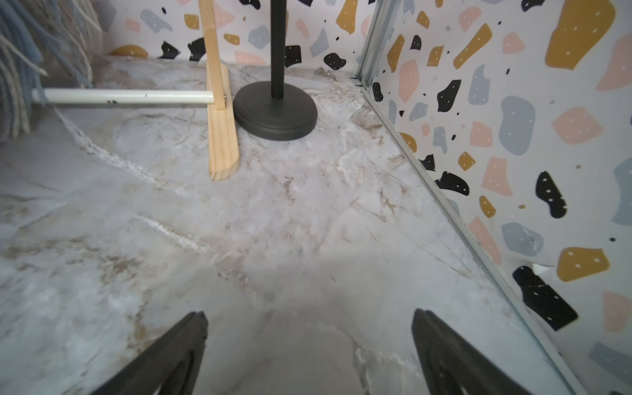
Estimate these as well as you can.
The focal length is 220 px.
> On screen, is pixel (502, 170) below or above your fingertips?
above
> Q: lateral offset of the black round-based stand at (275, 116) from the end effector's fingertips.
0.045m left
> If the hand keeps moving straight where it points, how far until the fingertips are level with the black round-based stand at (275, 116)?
0.213m
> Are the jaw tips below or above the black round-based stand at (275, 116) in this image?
below
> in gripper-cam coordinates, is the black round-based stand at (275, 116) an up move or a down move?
up
